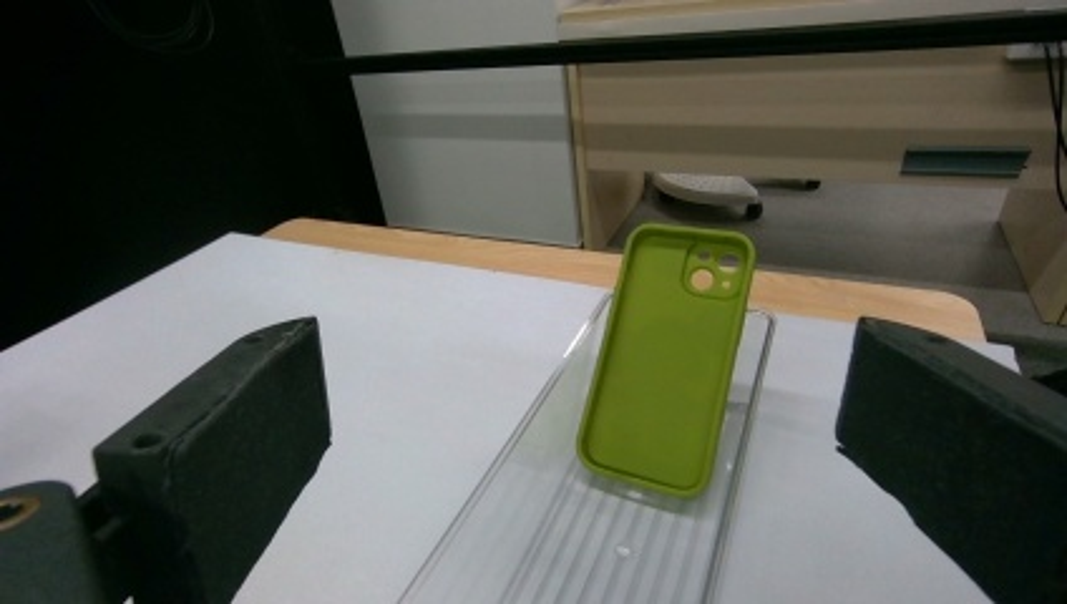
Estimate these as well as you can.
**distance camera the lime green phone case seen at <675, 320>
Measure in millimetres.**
Depth: 321 millimetres.

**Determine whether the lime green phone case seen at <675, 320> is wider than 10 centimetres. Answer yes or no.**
no

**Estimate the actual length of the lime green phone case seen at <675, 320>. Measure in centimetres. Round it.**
Approximately 15 centimetres.

